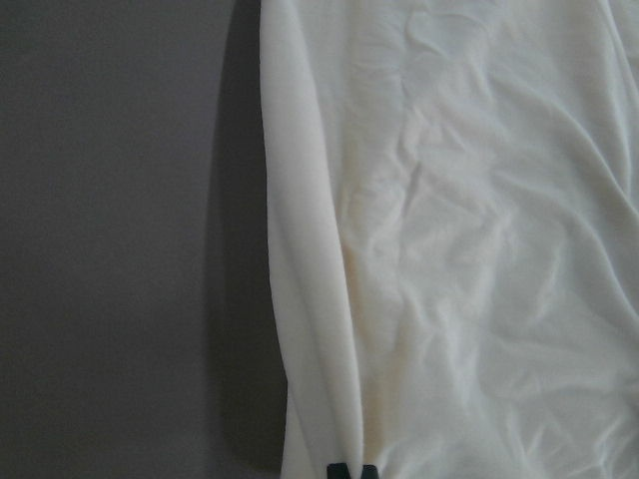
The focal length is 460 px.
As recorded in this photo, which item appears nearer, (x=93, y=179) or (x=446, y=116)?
(x=93, y=179)

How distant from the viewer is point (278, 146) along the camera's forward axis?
19.2 cm

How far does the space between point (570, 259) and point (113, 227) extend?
0.231 metres

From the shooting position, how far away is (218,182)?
0.194m

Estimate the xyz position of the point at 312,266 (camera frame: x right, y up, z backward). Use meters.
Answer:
(-0.003, -0.009, -0.173)

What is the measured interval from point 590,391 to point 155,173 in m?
0.246

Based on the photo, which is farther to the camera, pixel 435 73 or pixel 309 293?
pixel 435 73

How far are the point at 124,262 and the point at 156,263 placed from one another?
0.46 inches

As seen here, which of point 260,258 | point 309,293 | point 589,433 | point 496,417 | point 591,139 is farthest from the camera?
point 591,139

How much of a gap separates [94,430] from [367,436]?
4.33 inches

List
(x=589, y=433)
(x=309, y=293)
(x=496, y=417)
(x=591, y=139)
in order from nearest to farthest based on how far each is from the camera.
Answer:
(x=309, y=293), (x=496, y=417), (x=589, y=433), (x=591, y=139)

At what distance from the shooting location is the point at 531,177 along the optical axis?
0.248m

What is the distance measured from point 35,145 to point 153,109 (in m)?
0.045

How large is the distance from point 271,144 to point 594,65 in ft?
0.678

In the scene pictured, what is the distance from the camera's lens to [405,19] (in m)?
0.229

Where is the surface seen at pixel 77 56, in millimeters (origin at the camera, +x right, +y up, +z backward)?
(-95, 73, -181)

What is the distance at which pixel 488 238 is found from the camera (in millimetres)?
234

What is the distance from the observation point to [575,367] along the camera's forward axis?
0.247 meters

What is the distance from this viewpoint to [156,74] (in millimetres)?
190

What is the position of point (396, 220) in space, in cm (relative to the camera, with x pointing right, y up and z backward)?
(3.6, 1.0, -21.6)

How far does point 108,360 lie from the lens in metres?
0.172

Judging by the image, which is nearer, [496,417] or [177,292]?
[177,292]

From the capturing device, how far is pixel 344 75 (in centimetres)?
21.6
